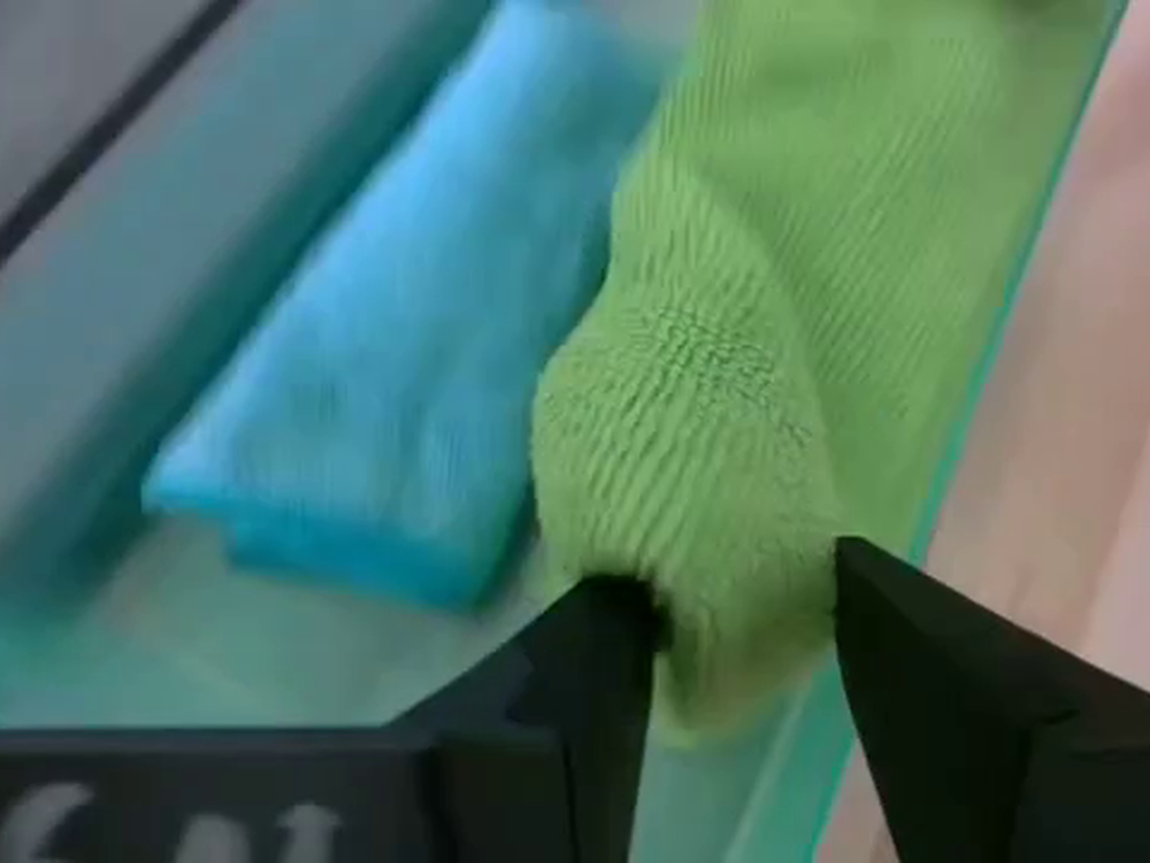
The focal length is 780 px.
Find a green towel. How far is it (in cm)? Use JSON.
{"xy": [832, 195], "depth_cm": 14.2}
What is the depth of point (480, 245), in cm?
17.2
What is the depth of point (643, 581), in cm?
9.3
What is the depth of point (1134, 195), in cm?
21.4
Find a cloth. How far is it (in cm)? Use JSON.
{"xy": [348, 451], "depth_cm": 15.4}
